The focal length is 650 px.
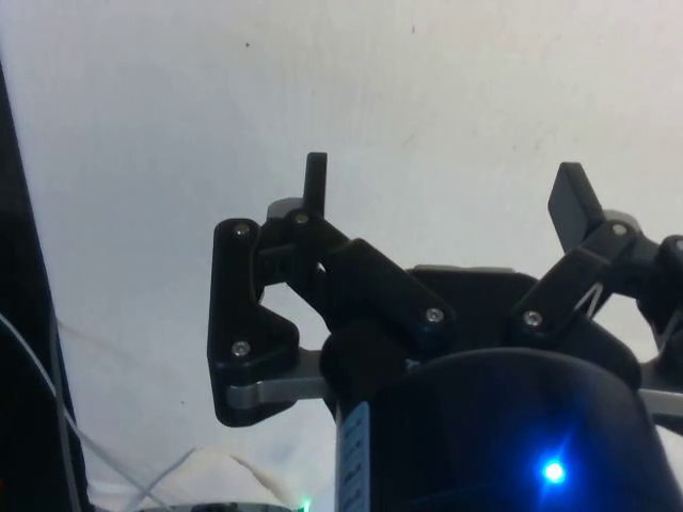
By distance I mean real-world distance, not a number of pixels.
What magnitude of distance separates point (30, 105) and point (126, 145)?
7.7cm

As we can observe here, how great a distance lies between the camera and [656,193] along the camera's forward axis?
529 millimetres

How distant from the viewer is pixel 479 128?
504 millimetres

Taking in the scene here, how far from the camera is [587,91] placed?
48.2 cm

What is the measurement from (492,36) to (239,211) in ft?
0.812

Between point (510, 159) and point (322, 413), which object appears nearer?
point (510, 159)

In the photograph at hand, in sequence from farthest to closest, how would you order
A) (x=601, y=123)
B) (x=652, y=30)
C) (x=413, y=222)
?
(x=413, y=222), (x=601, y=123), (x=652, y=30)

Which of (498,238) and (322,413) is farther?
(322,413)

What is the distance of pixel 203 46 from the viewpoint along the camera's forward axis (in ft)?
1.572

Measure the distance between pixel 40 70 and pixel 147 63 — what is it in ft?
0.279

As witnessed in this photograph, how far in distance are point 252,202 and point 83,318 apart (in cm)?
22.6

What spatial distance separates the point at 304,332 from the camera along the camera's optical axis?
0.635 meters

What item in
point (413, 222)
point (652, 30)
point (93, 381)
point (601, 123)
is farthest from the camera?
point (93, 381)

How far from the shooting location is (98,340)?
2.171ft

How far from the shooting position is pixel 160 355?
26.34 inches

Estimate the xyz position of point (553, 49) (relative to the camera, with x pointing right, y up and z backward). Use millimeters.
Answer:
(149, 155, -466)

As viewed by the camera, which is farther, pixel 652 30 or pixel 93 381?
pixel 93 381

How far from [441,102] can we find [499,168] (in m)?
0.074

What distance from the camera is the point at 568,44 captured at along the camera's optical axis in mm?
463

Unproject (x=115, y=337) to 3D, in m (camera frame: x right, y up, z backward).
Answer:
(-0.229, -0.071, -0.657)

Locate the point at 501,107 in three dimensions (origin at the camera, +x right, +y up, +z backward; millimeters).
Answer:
(119, 121, -493)

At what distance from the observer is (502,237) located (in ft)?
1.842

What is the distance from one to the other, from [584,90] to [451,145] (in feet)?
0.337
